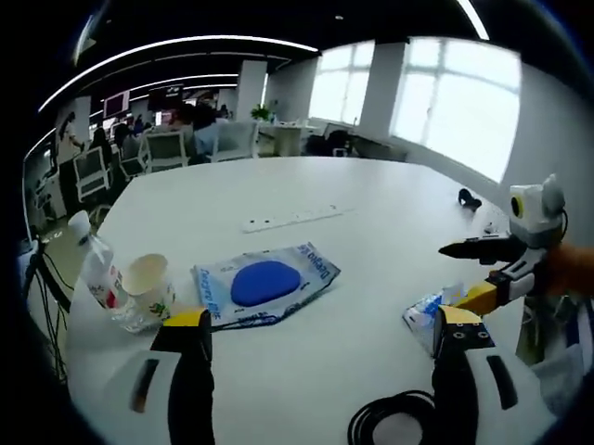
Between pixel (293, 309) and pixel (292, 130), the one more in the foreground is pixel (293, 309).
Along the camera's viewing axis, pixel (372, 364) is 20.3 cm out.
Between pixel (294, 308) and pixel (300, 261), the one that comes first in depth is pixel (294, 308).
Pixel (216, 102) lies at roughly 436.4 cm from the camera.
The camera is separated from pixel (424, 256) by 42.1 cm.
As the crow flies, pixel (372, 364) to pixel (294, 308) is 13.5 cm.
